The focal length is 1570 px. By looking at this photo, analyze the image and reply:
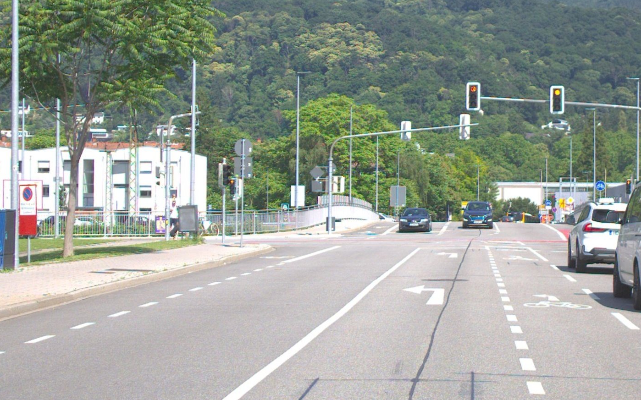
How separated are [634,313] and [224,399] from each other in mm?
11495

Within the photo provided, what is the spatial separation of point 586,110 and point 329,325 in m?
40.6

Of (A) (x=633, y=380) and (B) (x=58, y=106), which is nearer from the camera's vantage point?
(A) (x=633, y=380)

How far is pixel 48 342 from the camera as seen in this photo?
56.9 feet

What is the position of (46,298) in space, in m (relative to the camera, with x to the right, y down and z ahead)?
(-4.05, 1.44, 23.21)

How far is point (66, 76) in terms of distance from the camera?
40.0 m

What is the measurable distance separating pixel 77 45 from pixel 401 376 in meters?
25.4

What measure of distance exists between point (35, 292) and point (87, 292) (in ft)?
3.28

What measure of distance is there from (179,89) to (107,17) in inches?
104

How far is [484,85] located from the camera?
58990 millimetres

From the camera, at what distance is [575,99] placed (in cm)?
5858

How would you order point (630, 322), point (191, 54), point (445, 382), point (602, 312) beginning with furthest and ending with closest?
point (191, 54), point (602, 312), point (630, 322), point (445, 382)

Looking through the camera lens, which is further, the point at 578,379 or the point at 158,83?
the point at 158,83

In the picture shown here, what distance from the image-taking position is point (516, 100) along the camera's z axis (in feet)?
195

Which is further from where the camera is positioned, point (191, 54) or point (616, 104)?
point (616, 104)

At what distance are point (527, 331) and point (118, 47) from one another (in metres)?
22.6

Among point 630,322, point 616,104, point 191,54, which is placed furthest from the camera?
point 616,104

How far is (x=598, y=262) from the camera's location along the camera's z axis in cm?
3510

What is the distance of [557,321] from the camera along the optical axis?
2015 centimetres

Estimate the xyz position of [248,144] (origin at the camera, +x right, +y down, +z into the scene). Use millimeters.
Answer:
(-2345, -1785, 50950)

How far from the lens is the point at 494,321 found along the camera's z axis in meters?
19.9

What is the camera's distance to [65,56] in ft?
123

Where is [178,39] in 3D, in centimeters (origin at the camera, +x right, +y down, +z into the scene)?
(-352, -396, 3900)
